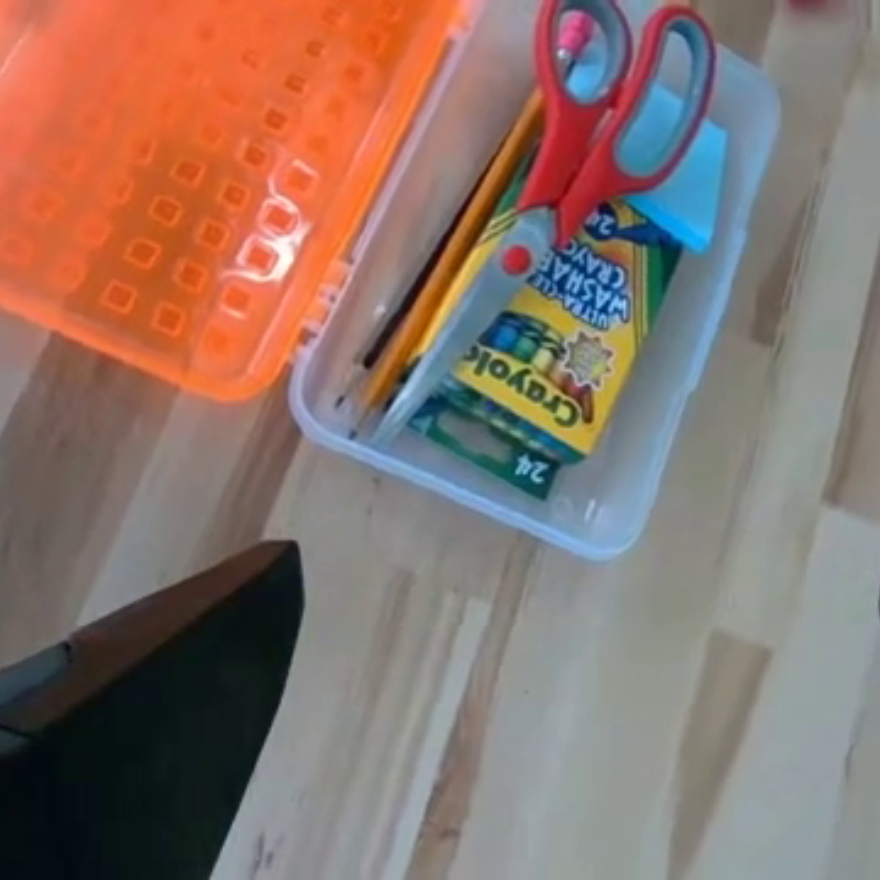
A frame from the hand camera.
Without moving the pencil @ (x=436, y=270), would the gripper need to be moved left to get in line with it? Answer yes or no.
Yes.
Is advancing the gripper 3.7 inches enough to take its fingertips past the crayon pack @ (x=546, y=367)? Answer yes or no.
No.
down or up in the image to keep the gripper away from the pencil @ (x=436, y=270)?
Down.
